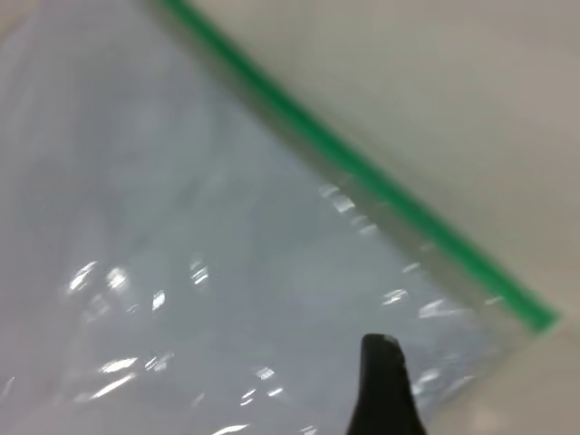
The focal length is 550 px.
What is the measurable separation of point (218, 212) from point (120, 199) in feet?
0.181

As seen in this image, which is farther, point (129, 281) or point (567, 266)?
point (129, 281)

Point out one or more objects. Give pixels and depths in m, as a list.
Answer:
- bag (181,227): 0.275 m

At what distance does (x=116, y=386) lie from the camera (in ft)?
0.853

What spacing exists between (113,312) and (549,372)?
19.5cm

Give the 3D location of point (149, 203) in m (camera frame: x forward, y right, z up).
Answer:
(0.282, -0.069, 0.010)

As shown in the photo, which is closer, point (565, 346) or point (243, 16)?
point (565, 346)

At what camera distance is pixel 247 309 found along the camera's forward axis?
0.837 ft

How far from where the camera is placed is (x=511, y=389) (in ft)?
0.728

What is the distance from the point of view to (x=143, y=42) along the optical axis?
31.3 centimetres

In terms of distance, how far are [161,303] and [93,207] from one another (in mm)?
66

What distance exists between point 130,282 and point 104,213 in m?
0.041

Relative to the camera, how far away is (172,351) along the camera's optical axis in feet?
0.848

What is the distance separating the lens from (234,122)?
28.4cm

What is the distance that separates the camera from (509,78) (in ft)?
0.844

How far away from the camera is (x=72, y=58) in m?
0.322

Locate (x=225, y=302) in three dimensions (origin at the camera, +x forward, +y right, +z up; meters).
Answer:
(0.259, -0.028, -0.038)
